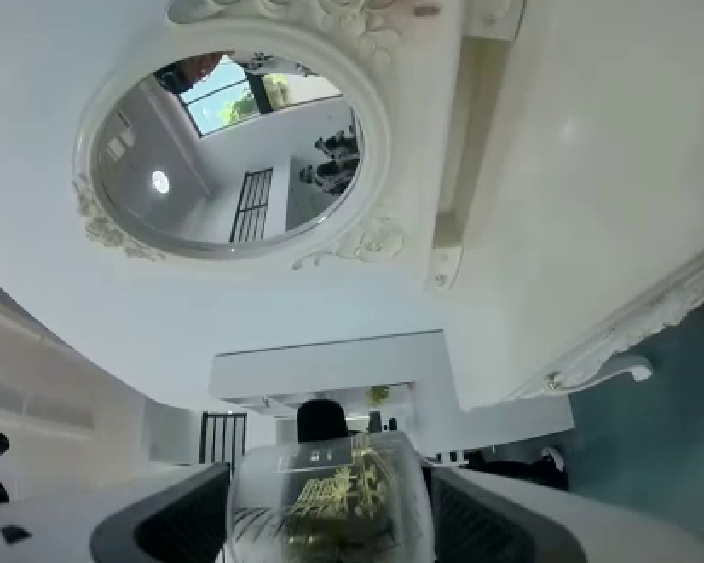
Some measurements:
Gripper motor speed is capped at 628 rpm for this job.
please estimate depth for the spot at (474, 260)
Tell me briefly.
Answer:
Looks like 20.7in.
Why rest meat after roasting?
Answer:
Resting lets the juices settle so the meat stays moist when cut.
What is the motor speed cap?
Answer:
628 rpm
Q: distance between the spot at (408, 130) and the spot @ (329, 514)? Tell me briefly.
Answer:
Just about 21.0in.
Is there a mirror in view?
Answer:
Yes, there is an oval mirror with an ornate white frame.
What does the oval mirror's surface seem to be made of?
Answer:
Reflective glass
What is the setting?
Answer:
An indoor room with white furniture
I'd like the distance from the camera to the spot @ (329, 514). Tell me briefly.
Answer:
The camera is 2.8in from the spot @ (329, 514).
